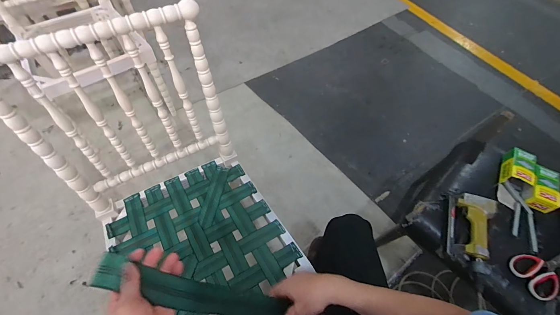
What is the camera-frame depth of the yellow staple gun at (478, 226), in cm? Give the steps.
Opposite edges: (471, 194), (472, 257)
Actual size across the view ≈ 16.8 cm
Apparent size = √((472 - 471)² + (257 - 194)²) = 63 px
Focal length ≈ 270 px
Depth = focal length × actual size / apparent size = 270 × 16.8 / 63 = 72.0 cm
